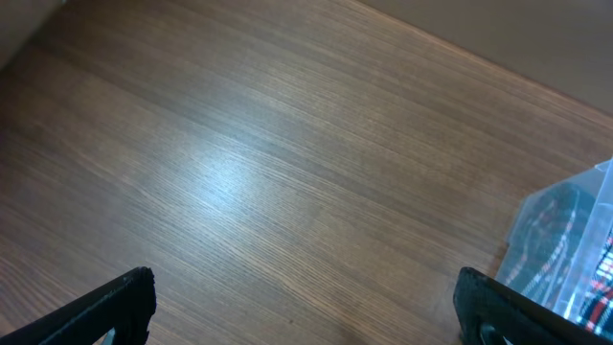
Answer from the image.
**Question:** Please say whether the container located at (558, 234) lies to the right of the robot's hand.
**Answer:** yes

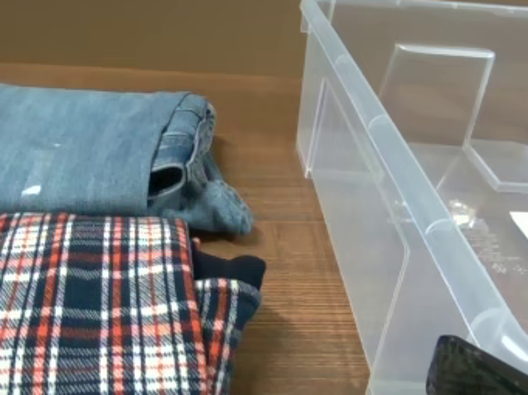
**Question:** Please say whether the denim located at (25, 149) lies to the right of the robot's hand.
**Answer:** no

